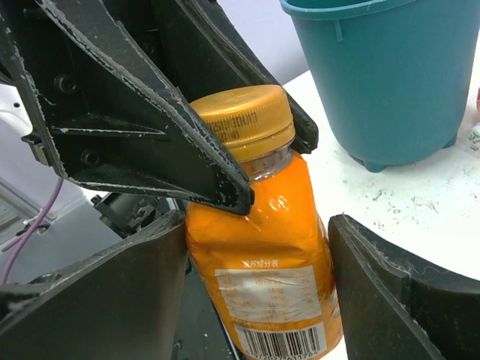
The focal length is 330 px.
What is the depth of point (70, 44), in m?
0.116
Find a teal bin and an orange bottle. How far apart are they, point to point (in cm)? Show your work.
Teal bin: pixel (388, 48), depth ~ 34.4 cm
Orange bottle: pixel (260, 253), depth ~ 11.4 cm
Gap in the image plane ~ 21.1 cm
Depth gap = 34.4 - 11.4 = 23.0 cm
Distance = sqrt(gap in the image plane**2 + depth gap**2) = sqrt(21.1**2 + 23.0**2) = 31.2 cm
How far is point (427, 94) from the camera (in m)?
0.390
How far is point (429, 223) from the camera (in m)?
0.433
